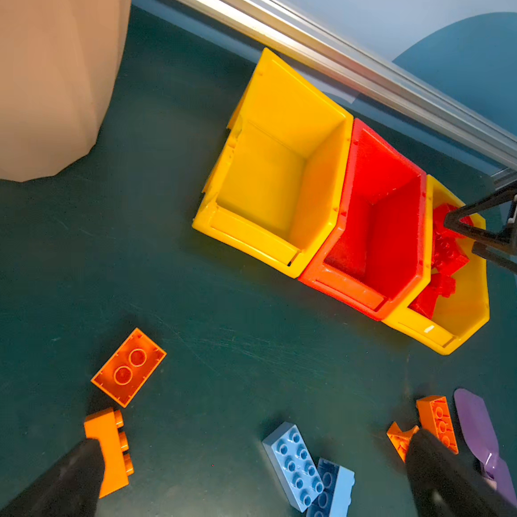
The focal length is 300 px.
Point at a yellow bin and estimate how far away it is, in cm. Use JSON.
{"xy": [273, 186], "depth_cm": 35.7}
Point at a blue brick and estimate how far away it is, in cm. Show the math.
Pixel: (285, 447)
Endpoints: (277, 474), (311, 458)
Apparent span = sqrt((311 - 277)^2 + (474 - 458)^2) = 38 px
Actual span ≈ 3.5 cm
Distance from the camera = focal length * actual span / apparent span = 300 * 3.5 / 38 = 27.6 cm
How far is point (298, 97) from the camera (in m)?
0.324
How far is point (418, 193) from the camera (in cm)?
35.6
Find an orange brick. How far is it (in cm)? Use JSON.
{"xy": [103, 424], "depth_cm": 21.2}
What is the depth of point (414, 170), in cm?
36.5
